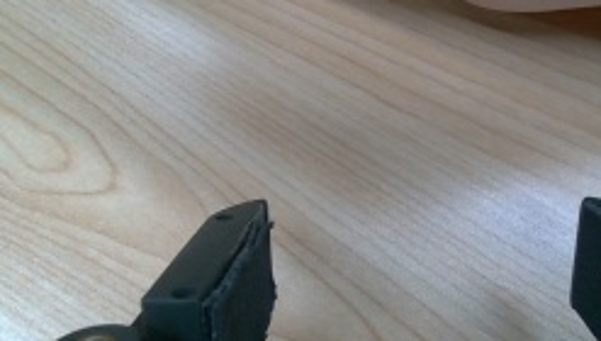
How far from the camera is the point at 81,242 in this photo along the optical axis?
0.428 ft

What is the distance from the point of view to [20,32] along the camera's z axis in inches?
6.30

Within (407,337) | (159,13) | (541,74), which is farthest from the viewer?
(159,13)

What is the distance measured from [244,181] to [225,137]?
0.013 metres

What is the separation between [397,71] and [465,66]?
1.9 centimetres

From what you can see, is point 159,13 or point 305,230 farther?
point 159,13

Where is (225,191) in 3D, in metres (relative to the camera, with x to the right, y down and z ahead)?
(-0.018, 0.005, 0.132)

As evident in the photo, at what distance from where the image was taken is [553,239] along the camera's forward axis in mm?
117

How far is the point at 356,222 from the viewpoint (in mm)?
125

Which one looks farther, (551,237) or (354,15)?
(354,15)

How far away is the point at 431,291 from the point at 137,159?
0.079 m

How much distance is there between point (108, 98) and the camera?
5.80 inches

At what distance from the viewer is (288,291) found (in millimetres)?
120

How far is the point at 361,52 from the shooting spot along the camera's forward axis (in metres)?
0.145

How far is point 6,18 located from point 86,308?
90mm

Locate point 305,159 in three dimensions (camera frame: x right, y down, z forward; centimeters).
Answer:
(0.2, -0.3, 13.4)

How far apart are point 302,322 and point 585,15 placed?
0.380 ft

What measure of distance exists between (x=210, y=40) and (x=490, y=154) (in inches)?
3.22

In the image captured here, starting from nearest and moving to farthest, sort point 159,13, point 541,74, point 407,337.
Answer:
point 407,337
point 541,74
point 159,13

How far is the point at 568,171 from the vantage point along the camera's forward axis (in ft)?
0.407

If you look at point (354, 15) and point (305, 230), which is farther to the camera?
point (354, 15)

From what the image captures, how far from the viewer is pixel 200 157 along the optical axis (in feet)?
0.449

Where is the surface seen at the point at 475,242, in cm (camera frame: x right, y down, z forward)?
(4.1, 1.7, 11.9)
